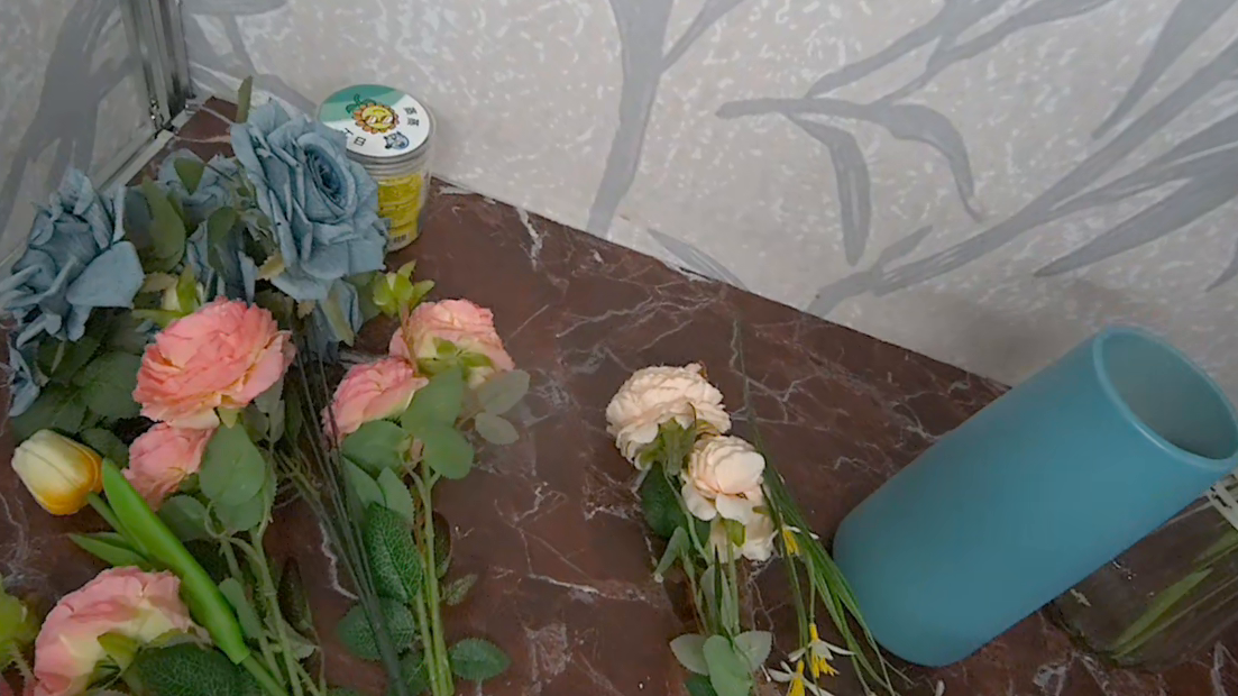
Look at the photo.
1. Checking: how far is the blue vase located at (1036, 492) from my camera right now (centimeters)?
35.9
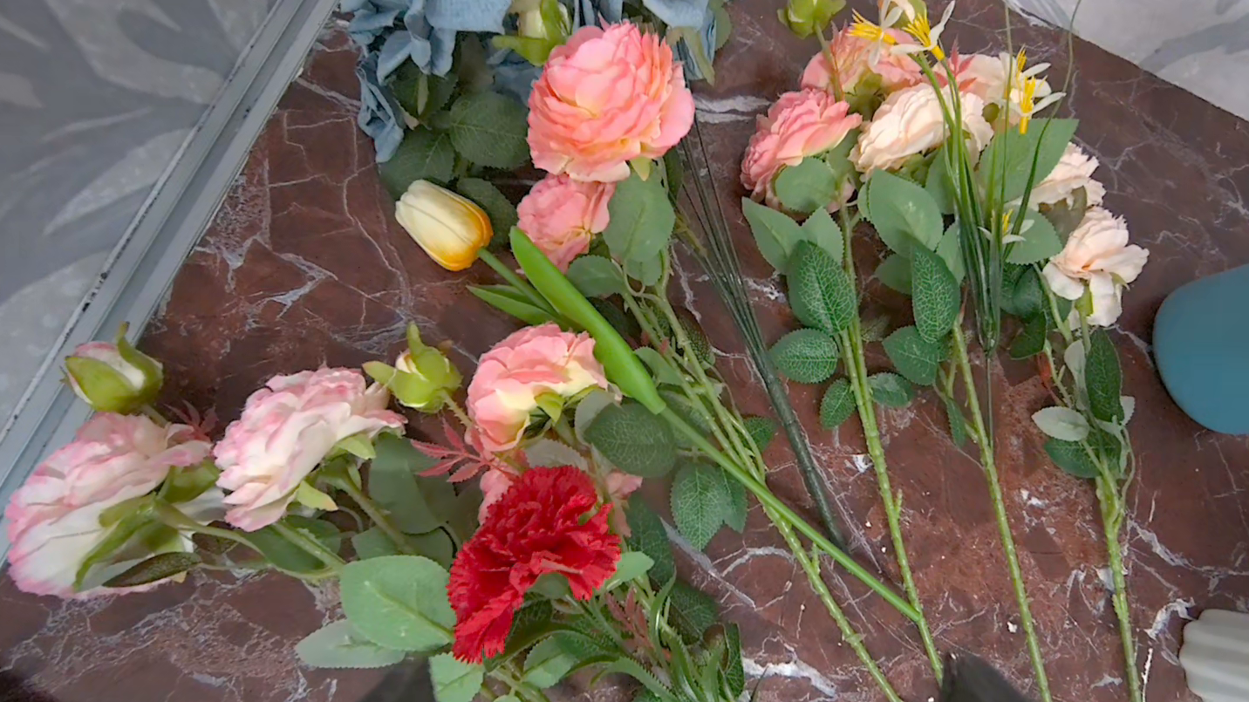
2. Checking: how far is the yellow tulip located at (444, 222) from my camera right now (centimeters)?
28.1
